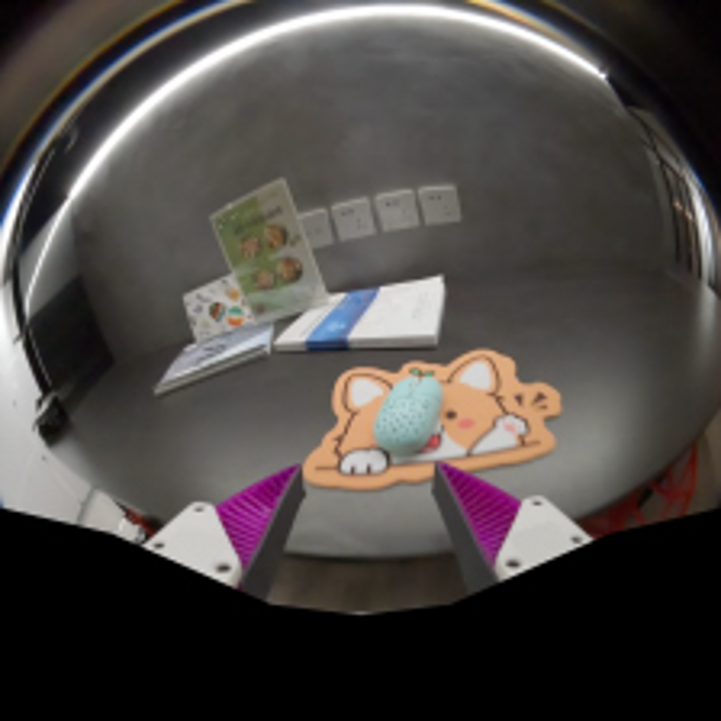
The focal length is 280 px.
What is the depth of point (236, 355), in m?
0.521
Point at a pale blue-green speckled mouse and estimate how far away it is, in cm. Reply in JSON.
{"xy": [407, 413], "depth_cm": 26.5}
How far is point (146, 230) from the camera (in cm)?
62.3
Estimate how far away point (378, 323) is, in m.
0.479
